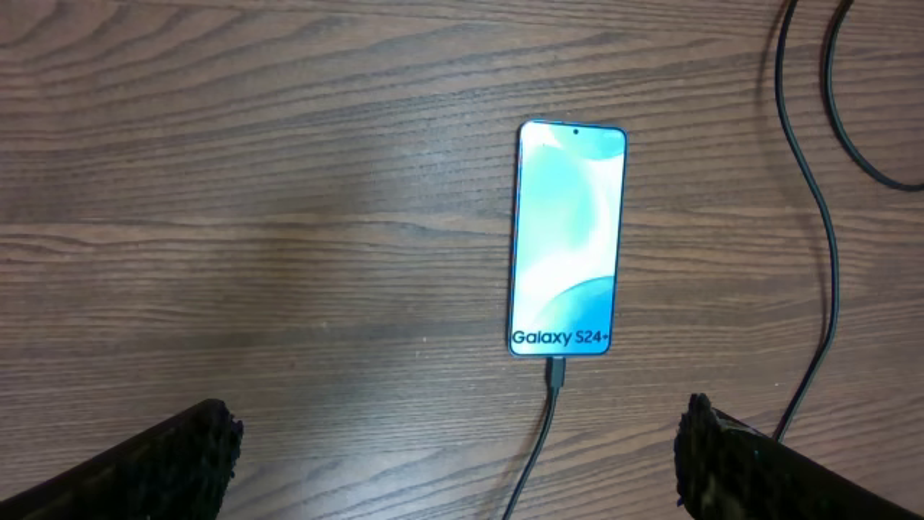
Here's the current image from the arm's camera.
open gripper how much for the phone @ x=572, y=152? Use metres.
0.075

